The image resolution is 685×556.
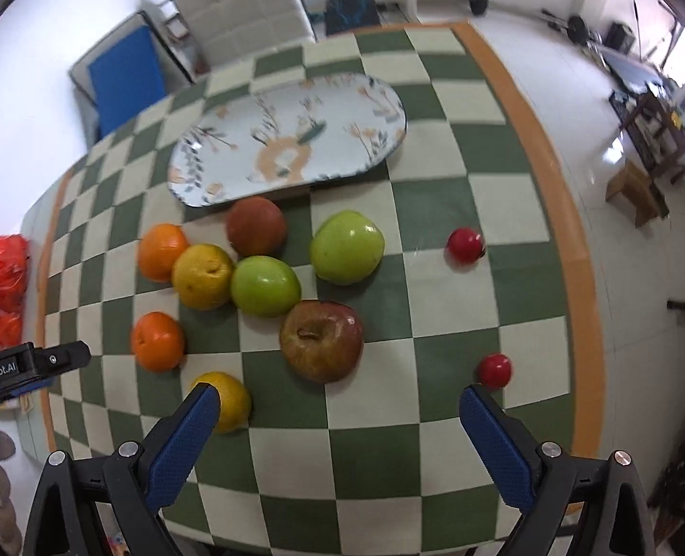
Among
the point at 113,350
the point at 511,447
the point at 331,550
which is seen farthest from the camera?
the point at 113,350

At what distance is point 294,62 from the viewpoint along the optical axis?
1.121 feet

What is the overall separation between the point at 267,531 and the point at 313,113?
1.514ft

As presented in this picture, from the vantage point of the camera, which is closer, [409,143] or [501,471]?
[501,471]

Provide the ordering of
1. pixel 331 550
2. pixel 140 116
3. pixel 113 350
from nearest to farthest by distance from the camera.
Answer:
pixel 331 550, pixel 113 350, pixel 140 116

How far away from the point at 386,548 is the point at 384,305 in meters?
0.244

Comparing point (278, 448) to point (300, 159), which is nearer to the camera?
point (278, 448)

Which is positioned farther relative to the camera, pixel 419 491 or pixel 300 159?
pixel 300 159

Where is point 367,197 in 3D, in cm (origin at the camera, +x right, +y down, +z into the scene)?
(2.4, -7.6, 27.3)

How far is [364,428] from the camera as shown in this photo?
22.7cm

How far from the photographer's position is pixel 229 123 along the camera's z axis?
0.316 meters

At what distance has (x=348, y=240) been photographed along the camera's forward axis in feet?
0.728

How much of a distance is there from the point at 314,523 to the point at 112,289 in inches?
14.79

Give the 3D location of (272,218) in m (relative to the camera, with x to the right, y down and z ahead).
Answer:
(-0.059, -0.050, 0.241)

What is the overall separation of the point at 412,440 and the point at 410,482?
41 mm

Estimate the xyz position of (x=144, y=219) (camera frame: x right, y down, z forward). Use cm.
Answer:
(-26.0, -8.3, 32.2)

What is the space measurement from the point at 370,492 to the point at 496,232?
26.5 cm

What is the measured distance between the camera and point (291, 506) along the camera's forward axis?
0.218 m

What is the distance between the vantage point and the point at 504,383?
20.2 cm

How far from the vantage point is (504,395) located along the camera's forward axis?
0.213 meters

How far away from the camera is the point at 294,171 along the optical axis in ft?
0.932

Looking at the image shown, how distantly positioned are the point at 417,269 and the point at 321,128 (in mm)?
183

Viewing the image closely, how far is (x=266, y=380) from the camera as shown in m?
0.250
